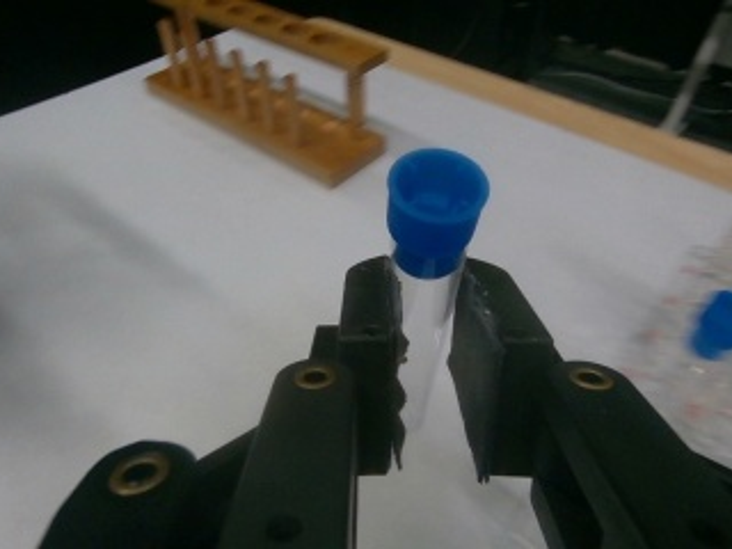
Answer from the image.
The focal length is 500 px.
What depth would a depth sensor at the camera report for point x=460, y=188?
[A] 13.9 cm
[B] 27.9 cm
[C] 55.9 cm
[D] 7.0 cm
D
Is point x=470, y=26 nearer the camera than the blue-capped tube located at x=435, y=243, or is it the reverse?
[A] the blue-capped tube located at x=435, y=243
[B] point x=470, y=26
A
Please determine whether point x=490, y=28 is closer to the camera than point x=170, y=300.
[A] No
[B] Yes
A
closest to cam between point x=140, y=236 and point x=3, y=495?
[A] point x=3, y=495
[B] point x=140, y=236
A
